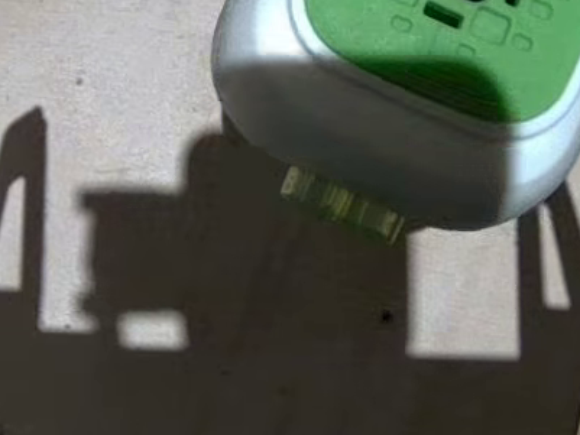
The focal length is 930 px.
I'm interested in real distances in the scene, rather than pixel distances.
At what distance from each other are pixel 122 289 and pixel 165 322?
1.1 cm

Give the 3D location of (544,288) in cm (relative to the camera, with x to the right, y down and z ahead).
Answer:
(5.2, 1.4, 19.7)

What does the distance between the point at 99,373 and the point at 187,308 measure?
0.022 metres

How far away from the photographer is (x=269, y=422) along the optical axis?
0.635 feet

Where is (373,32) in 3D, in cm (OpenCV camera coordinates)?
(1.1, -2.4, 11.8)

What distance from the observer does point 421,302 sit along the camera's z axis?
19.5cm

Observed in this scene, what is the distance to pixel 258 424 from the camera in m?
0.194

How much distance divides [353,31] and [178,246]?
0.285 feet

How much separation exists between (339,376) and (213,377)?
0.084 feet

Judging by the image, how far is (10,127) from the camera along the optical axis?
18.5 cm

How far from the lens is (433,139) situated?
0.121m

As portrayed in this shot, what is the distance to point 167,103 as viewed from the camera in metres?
0.187

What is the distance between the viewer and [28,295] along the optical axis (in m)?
0.192

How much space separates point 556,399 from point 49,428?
0.338 ft

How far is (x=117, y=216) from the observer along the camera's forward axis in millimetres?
191

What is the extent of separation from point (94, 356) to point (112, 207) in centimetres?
3.1

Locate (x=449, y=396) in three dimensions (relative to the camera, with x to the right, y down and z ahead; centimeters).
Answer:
(3.2, 3.6, 19.5)

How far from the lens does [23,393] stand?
19.3 centimetres
